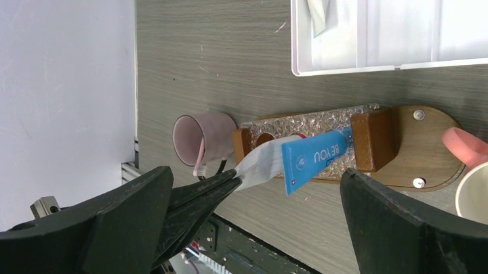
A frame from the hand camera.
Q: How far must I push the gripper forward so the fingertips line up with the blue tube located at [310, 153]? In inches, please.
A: 3.1 inches
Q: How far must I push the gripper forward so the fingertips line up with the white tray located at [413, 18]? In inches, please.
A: 9.2 inches
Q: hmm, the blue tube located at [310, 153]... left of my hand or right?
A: right
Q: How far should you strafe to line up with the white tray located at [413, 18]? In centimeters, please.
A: 18.1 centimeters to the right
